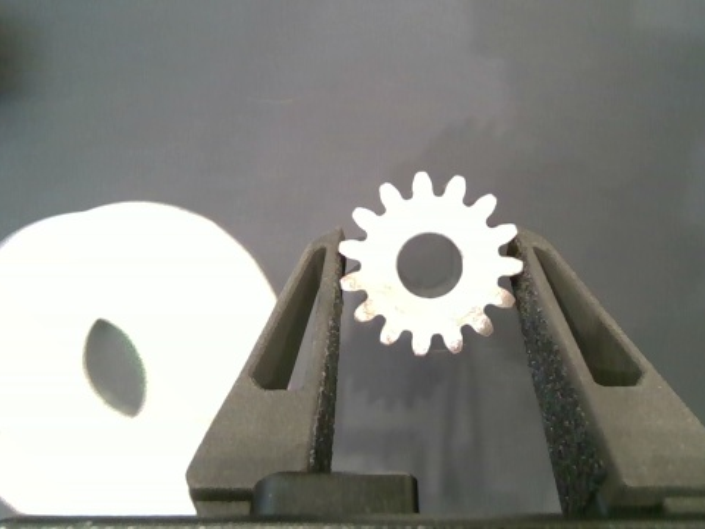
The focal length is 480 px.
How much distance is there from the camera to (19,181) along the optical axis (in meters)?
0.23

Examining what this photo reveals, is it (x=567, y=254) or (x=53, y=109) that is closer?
(x=567, y=254)

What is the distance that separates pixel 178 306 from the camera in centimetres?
20.5

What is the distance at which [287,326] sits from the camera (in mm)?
93

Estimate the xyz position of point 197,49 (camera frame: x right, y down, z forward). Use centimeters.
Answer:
(-6.5, -9.1, 20.6)

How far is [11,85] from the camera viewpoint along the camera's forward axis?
225 millimetres

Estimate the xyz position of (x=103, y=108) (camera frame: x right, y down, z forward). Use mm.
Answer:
(-109, -69, 216)

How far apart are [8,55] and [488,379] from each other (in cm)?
25.6

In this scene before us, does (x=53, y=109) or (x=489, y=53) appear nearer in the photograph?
(x=489, y=53)

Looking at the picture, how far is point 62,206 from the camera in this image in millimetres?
222

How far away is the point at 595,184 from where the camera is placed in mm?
176

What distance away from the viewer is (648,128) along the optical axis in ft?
0.56

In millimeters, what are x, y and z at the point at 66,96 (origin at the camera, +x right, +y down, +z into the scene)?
(-127, -75, 219)

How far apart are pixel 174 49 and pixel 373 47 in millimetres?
87

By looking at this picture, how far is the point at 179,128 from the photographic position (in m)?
0.21

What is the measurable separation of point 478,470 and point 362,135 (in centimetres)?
14.4

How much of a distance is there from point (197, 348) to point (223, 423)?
0.14 metres

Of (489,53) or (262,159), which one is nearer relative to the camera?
(489,53)

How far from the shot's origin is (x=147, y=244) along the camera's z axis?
207 millimetres

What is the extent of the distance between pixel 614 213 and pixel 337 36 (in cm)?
13.0

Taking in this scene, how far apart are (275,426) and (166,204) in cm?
16.3
